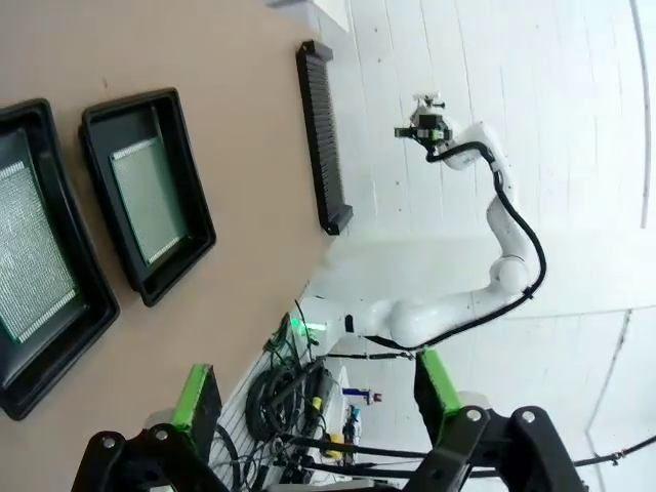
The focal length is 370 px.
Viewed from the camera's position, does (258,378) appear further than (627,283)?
No

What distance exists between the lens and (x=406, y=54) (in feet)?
5.730

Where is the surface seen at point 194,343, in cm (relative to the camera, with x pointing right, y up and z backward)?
(-16.0, -11.3, -42.0)

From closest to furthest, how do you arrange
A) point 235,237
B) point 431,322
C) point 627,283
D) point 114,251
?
point 114,251 → point 235,237 → point 431,322 → point 627,283

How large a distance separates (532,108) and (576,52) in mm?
444

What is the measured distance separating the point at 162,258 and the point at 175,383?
14.3 centimetres

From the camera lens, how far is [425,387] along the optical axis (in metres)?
0.117

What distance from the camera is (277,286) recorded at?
2.178ft

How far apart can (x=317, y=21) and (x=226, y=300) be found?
6.110 feet

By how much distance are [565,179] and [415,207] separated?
889 mm

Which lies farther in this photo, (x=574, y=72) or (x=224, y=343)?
(x=574, y=72)

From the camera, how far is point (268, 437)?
831 millimetres

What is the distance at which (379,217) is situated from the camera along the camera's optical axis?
6.950ft

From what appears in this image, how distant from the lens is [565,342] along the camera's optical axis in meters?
2.018

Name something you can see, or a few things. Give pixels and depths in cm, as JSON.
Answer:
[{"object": "long black ribbed rack", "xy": [323, 132], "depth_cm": 88.9}]

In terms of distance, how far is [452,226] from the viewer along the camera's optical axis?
2005mm

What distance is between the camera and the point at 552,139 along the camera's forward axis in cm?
169.6

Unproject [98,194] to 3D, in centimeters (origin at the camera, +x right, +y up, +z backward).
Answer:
(-20.5, 5.1, -28.8)
